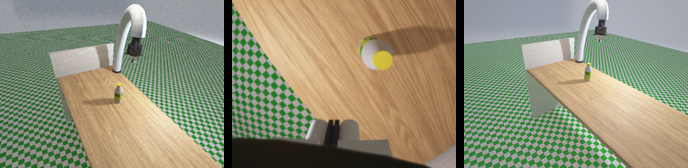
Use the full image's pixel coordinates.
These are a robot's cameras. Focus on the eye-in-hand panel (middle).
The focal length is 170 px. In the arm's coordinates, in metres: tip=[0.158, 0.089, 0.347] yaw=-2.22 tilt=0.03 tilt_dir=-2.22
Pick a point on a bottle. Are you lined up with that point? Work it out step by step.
Bottle: pixel (378, 56)
Going straight down, the gripper lands at: (343, 49)
Error right in the image ≈ 0.057 m
Error up in the image ≈ 0.011 m (as if seen from straight overhead; perspective puts the point's pixel below the landing spot)
Image right, in the arm's axes = (cos(yaw), sin(yaw)) = (cos(-2.22), sin(-2.22)) = (-0.605, -0.797)
Image up, in the arm's axes = (-sin(yaw), cos(yaw)) = (0.797, -0.605)
Move = error right · image right + error up · image up = 0.057 · (-0.605, -0.797) + 0.011 · (0.797, -0.605) = (-0.026, -0.052) m
Target = tip + move = (0.158, 0.089) + (-0.026, -0.052) = (0.132, 0.037) m
Length of the move = √((-0.026)² + (-0.052)²) = 0.058 m
Lined up (within 0.02 m)? 0.058 ≥ 0.02, so no
